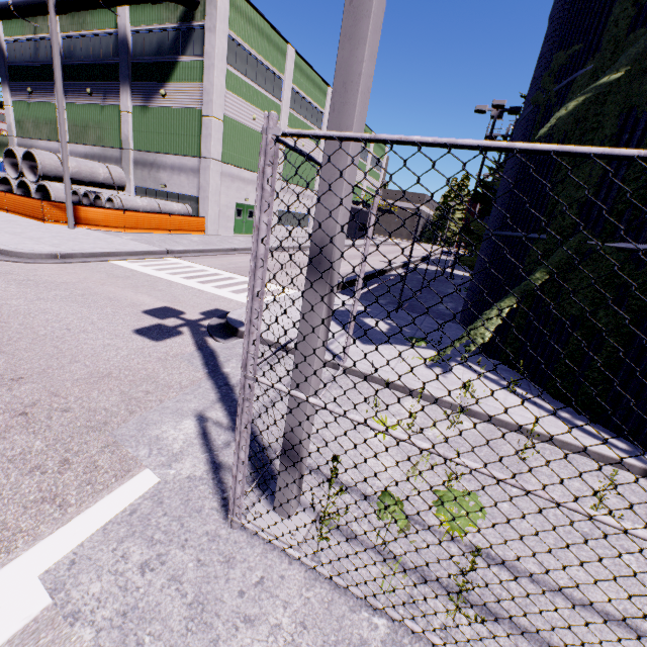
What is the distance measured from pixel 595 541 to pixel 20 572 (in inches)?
200

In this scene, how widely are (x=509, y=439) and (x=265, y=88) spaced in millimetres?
29475

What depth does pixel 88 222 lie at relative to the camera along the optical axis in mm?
17047

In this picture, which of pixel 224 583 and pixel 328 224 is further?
pixel 224 583

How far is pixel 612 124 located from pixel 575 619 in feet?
22.7

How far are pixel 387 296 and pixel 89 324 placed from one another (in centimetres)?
1012

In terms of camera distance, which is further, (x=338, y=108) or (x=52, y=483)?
(x=52, y=483)

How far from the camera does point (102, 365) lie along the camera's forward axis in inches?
203

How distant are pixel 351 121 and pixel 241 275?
11829 mm

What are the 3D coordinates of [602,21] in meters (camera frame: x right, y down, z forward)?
(5.15, -5.58, 5.98)

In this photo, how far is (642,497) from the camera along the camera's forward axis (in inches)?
158

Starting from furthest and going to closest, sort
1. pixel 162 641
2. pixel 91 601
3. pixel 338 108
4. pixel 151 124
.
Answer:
pixel 151 124 → pixel 91 601 → pixel 162 641 → pixel 338 108

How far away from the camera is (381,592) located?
2.51 m

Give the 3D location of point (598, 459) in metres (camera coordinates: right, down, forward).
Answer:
(3.90, 1.92, 4.58)

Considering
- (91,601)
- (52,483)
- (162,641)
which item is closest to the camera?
(162,641)

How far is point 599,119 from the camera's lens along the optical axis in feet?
18.4

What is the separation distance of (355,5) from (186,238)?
842 inches

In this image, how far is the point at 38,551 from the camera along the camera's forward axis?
2512 millimetres

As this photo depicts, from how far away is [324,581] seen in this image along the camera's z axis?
2.52 meters

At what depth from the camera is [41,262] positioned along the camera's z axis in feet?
33.1

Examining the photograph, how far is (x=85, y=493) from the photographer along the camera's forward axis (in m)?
3.03

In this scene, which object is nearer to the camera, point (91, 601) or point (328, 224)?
point (328, 224)

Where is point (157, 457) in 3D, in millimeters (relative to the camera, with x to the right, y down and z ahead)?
(-1817, 1464, 3535)
